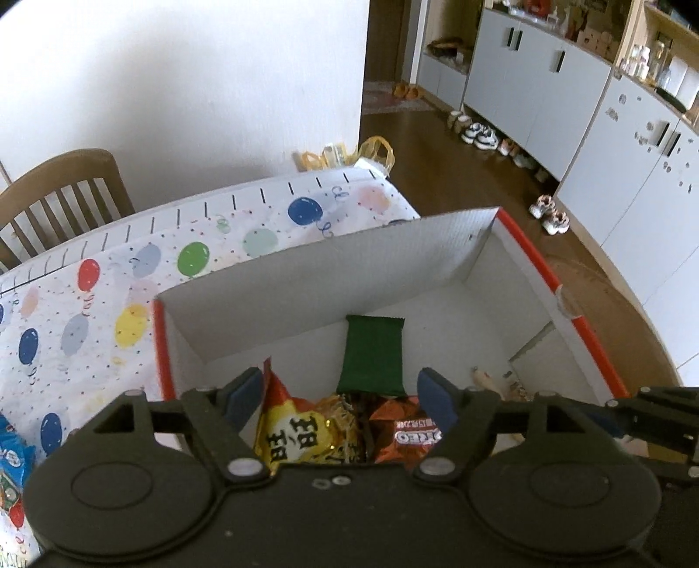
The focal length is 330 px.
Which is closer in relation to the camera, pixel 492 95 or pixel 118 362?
pixel 118 362

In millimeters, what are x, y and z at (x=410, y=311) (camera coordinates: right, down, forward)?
(64, 13, 308)

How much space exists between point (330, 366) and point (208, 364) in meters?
0.109

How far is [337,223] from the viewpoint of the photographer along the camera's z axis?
36.4 cm

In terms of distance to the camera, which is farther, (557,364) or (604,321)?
(604,321)

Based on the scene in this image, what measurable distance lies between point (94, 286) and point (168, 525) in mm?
383

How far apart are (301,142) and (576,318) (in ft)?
3.538

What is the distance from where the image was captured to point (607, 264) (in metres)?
1.299

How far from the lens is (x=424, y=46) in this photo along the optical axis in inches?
79.53

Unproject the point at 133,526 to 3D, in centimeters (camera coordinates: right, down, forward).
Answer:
(-3.6, 3.9, 3.7)

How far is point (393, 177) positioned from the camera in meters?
1.643

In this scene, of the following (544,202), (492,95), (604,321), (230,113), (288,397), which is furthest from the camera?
(492,95)

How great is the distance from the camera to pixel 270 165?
1087mm

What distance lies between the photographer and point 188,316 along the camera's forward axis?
21.2cm

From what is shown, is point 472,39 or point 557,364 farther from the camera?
point 472,39

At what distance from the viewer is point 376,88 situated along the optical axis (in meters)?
2.330

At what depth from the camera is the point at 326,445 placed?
0.182m

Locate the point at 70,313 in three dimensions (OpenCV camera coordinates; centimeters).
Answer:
(-32.4, 1.8, 28.5)

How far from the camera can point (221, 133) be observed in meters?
0.903

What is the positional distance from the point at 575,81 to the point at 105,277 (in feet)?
6.469

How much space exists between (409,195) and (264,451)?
1553 millimetres

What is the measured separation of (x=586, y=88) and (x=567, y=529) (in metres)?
1.881

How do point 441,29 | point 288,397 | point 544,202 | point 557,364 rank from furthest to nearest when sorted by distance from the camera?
point 441,29 > point 544,202 > point 557,364 > point 288,397
